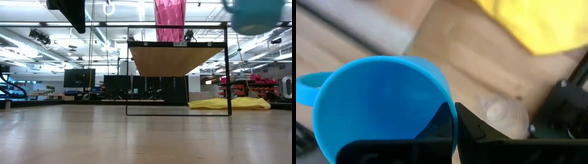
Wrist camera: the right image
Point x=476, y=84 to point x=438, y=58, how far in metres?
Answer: approx. 0.104 m
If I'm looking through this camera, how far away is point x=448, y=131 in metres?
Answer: approx. 0.065 m
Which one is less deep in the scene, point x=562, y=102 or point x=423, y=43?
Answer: point x=562, y=102
